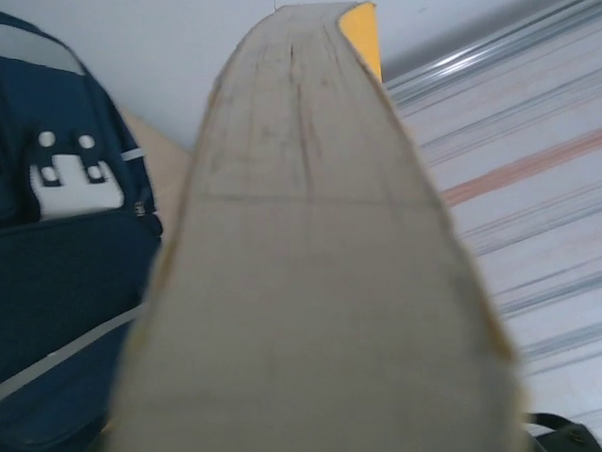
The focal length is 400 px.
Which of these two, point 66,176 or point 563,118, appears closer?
point 66,176

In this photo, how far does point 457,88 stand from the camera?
2.618ft

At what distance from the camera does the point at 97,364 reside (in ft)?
1.09

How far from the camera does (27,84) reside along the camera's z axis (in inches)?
14.44

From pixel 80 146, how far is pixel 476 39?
76.0 cm

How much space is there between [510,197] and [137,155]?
2.087ft

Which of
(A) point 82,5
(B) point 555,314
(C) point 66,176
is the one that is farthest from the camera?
(B) point 555,314

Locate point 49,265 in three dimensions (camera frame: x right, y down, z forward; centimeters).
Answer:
(-20.8, 3.2, 33.1)

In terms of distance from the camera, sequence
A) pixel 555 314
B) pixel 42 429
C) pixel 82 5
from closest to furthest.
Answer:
pixel 42 429
pixel 82 5
pixel 555 314

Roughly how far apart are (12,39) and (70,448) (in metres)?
0.35

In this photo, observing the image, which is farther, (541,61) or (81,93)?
(541,61)

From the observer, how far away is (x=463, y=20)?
2.510ft

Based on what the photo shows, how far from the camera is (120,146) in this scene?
49.7 centimetres

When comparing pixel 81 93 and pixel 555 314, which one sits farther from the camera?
pixel 555 314

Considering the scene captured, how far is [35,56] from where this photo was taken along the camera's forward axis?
384 millimetres

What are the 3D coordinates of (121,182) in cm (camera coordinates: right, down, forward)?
(-21.0, -5.1, 47.0)

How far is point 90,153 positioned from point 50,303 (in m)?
0.18

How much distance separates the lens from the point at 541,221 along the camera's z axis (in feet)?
2.33

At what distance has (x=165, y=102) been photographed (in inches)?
29.33

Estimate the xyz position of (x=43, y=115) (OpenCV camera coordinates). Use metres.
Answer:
(-0.245, -0.105, 0.378)

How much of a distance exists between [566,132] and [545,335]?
1.206 ft

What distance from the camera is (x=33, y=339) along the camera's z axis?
0.959ft

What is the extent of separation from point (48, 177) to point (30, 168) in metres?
0.02
